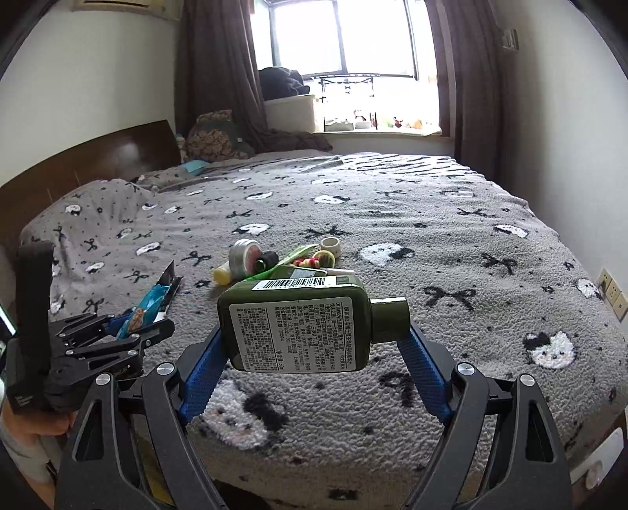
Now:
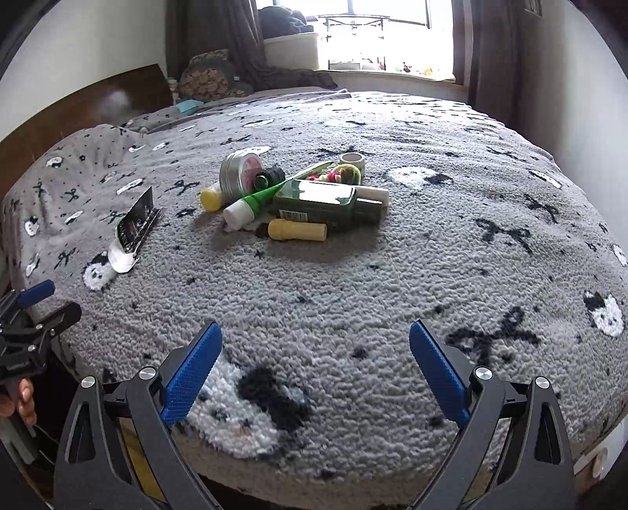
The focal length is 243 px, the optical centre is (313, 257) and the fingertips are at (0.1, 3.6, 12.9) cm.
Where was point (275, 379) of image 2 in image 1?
[267, 400]
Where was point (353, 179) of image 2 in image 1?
[328, 263]
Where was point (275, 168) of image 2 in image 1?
[271, 252]
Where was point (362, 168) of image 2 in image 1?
[337, 251]
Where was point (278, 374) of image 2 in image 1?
[269, 397]
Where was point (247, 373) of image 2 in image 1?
[250, 397]
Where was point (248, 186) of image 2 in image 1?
[250, 268]
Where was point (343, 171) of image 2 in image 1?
[321, 257]
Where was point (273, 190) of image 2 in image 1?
[269, 274]
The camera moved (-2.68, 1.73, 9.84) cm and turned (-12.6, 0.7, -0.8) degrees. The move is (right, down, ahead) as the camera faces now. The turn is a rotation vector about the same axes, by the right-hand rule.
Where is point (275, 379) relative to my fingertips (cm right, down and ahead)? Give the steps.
In image 1: (267, 400)
Lens distortion: too large to triangulate
Estimated depth ~ 13.4 cm
Right of the camera ~ -2.3 cm
Down from the camera ~ 7.4 cm
From the fingertips = (right, down, depth) - fingertips = (-2.3, 7.4, 13.4) - (0.1, 3.6, 12.9) = (-2.4, 3.8, 0.5) cm
Between the fingers? no
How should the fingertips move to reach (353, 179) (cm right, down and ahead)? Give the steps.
In image 1: (328, 263)
Lens distortion: too large to triangulate
Estimated depth ~ 26.3 cm
Right of the camera ~ 4.5 cm
Down from the camera ~ -9.0 cm
From the fingertips = (right, down, depth) - fingertips = (4.5, -9.0, 26.3) - (0.1, 3.6, 12.9) = (4.4, -12.6, 13.4) cm
Between the fingers? no
